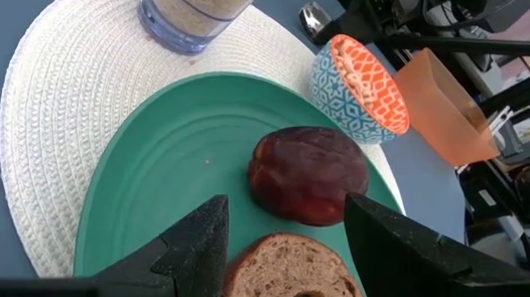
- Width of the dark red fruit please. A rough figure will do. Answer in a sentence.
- My estimate is 0.08 m.
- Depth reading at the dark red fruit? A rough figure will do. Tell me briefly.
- Roughly 0.20 m.
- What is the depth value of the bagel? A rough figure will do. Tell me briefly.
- Somewhere near 0.19 m.
